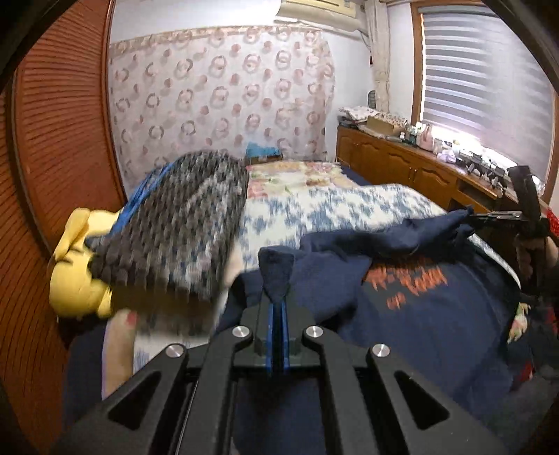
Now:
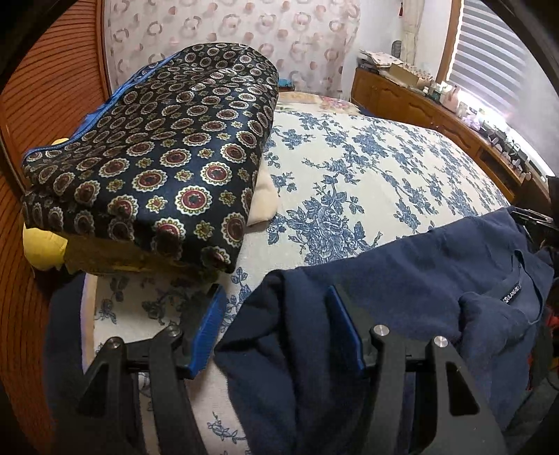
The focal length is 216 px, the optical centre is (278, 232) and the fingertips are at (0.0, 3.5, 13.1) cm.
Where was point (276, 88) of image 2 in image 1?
[246, 185]
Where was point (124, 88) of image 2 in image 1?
[142, 193]
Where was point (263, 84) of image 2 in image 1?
[234, 189]
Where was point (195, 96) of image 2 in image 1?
[190, 208]
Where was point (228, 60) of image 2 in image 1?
[210, 169]
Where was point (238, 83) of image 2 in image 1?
[217, 193]
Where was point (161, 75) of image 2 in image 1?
[166, 185]
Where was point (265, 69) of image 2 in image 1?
[237, 172]
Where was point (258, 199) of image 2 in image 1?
[225, 274]
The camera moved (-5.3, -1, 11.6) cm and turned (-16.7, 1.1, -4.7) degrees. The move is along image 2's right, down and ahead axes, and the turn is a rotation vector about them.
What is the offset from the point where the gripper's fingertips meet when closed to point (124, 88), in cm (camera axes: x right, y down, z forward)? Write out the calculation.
Match in image 1: (142, 193)
Lens distortion: too large to triangulate
Estimated depth ≈ 14.8 cm
Right of the camera ≈ -16.6 cm
Down from the camera ≈ -15.6 cm
Offset = (right, down, depth) − fingertips = (-16.6, -15.6, 14.8) − (0.0, 3.5, 13.1) = (-16.6, -19.1, 1.7) cm
Between the fingers? no
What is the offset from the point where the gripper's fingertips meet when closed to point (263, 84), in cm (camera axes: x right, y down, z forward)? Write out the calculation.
Match in image 1: (234, 189)
Lens distortion: too large to triangulate
Estimated depth ≈ 20.2 cm
Right of the camera ≈ -1.7 cm
Down from the camera ≈ -16.7 cm
Offset = (right, down, depth) − fingertips = (-1.7, -16.7, 20.2) − (0.0, 3.5, 13.1) = (-1.7, -20.2, 7.1) cm
Between the fingers? no
